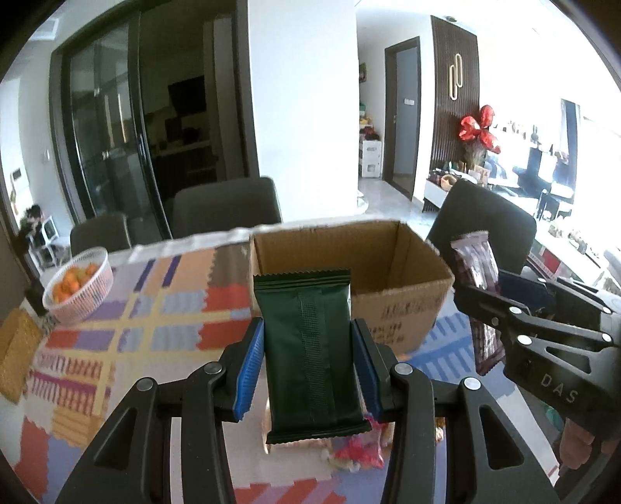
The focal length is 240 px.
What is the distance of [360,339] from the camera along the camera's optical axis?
0.096 metres

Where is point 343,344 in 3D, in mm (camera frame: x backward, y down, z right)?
(-106, 38, 17)

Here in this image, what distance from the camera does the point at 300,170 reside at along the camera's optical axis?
1.328 metres

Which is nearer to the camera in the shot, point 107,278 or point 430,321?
point 430,321

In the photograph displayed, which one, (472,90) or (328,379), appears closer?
(328,379)

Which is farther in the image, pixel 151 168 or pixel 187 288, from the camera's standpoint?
pixel 151 168

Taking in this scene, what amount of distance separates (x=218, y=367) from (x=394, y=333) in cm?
25.1

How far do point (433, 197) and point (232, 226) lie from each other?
7.102ft

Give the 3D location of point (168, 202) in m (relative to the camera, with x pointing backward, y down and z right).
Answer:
(-1.596, -0.475, -1.085)

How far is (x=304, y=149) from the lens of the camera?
49.38 inches

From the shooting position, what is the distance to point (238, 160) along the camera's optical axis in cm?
137.2

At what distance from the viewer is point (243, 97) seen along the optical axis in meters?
1.013

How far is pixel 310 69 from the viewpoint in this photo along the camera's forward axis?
38.33 inches

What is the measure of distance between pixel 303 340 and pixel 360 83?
453.3 cm

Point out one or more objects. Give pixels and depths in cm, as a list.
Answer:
- maroon striped packet [476, 260]: 13.1 cm
- dark green snack packet [311, 357]: 10.3 cm
- open cardboard box [400, 314]: 25.1 cm
- patterned tablecloth [117, 341]: 34.0 cm

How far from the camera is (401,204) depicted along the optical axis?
103.45 inches

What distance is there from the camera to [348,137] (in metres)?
1.244

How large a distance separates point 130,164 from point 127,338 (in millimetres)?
1438
